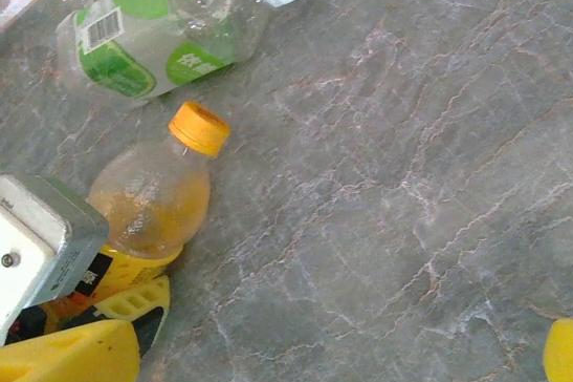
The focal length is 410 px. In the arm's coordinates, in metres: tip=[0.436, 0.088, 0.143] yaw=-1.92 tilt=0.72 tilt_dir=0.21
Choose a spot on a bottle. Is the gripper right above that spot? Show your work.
Bottle: pixel (186, 19)
Spot straight below the gripper: (444, 285)
Gap right in the picture ≈ -0.121 m
Gap up in the picture ≈ 0.140 m
Picture right, in the arm's axes = (cos(yaw), sin(yaw)) = (cos(-1.92), sin(-1.92)) = (-0.342, -0.940)
Picture up, in the arm's axes = (-sin(yaw), cos(yaw)) = (0.940, -0.342)
Move = gap right · picture right + gap up · picture up = -0.121 · (-0.342, -0.940) + 0.140 · (0.940, -0.342) = (0.173, 0.066) m
New position = tip + move = (0.436, 0.088) + (0.173, 0.066) = (0.609, 0.154) m
Distance to move = √(0.173² + 0.066²) = 0.185 m
Lined up (within 0.02 m)? 0.185 ≥ 0.02, so no
